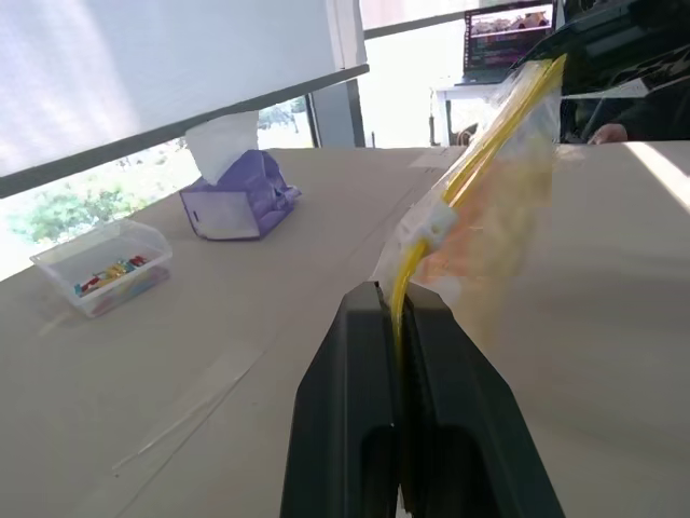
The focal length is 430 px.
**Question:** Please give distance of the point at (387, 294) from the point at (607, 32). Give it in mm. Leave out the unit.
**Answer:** 179

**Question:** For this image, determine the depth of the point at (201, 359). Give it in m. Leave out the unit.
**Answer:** 0.316

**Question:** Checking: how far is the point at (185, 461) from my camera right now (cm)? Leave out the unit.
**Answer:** 24.0

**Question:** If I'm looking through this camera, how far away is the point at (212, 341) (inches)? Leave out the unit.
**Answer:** 13.1

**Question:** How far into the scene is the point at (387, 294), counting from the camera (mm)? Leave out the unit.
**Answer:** 83

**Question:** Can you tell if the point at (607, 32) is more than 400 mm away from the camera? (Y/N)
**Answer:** N

